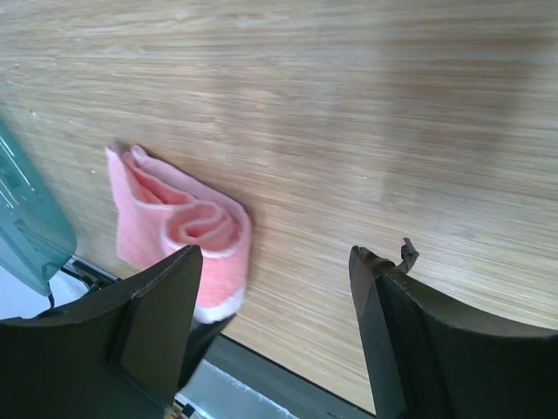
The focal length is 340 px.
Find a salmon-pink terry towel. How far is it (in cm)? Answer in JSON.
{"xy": [169, 211], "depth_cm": 23.2}
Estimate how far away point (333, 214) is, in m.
0.189
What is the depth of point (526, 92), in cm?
10.9
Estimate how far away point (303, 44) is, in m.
0.139
